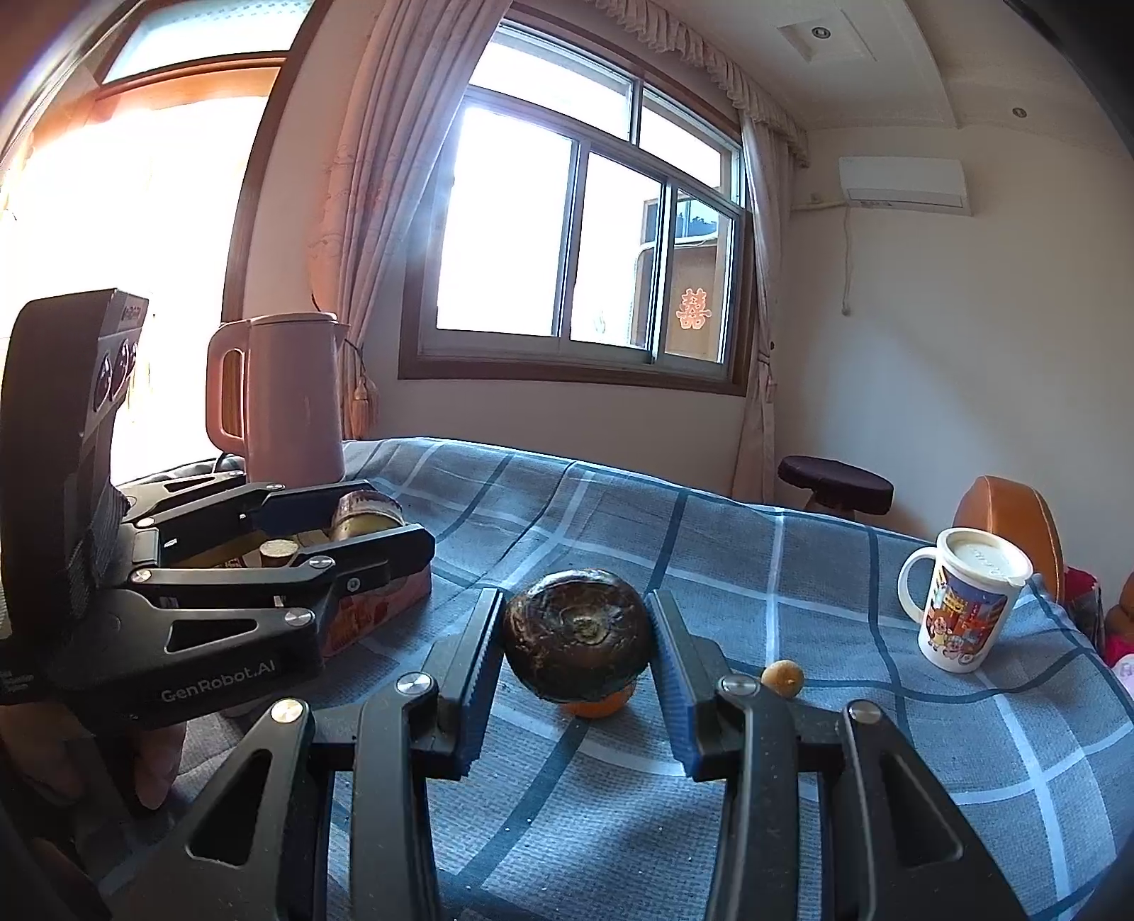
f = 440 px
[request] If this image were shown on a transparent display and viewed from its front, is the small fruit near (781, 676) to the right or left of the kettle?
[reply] right
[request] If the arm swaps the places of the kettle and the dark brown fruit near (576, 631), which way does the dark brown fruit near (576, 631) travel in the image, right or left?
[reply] left
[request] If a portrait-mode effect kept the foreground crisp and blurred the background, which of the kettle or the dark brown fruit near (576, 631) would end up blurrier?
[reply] the kettle
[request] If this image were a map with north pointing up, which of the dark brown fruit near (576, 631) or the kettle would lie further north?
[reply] the kettle
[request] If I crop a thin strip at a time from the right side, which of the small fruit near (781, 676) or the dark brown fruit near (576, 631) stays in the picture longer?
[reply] the dark brown fruit
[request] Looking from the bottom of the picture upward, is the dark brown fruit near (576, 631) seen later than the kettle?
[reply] no
